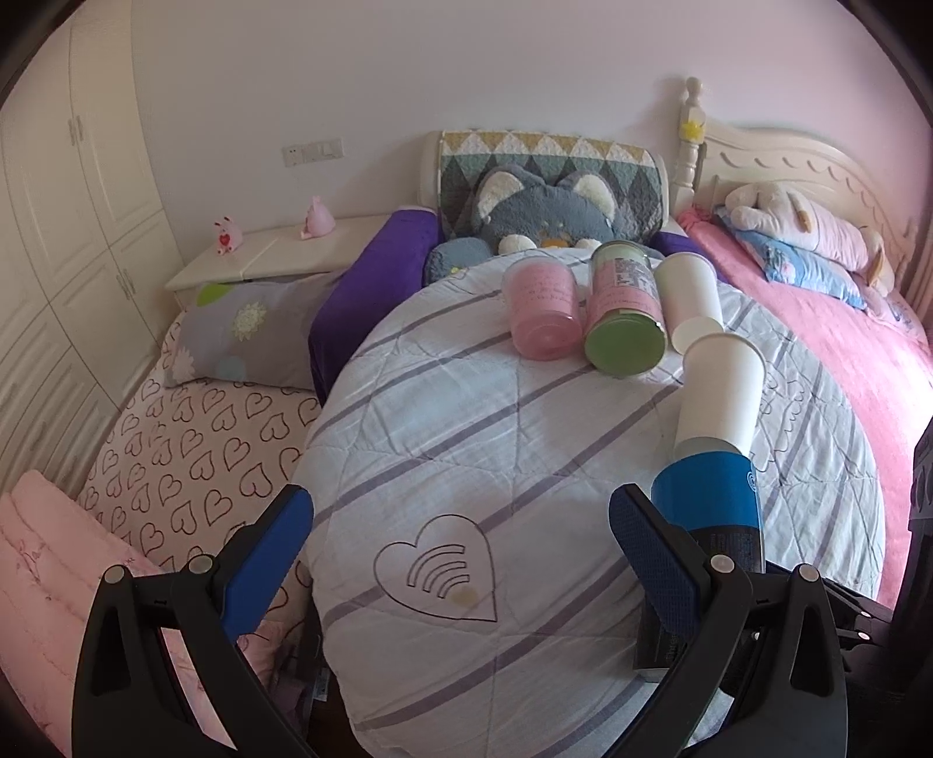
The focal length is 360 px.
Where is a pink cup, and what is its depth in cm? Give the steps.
Location: (539, 288)
Opposite edges: (508, 314), (577, 301)
Span in pixels = sqrt((577 - 508)**2 + (314 - 301)**2) = 70 px
Actual span ~ 5.5 cm
Distance = focal length * actual span / span in pixels = 360 * 5.5 / 70 = 28.3 cm
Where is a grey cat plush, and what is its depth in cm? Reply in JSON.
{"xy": [519, 211], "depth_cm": 81.8}
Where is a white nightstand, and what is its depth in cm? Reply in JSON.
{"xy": [267, 253], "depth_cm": 108.4}
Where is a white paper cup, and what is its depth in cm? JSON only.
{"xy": [685, 277], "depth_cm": 27.8}
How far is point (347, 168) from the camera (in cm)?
108.1
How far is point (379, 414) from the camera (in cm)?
24.9
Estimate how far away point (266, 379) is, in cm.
86.8
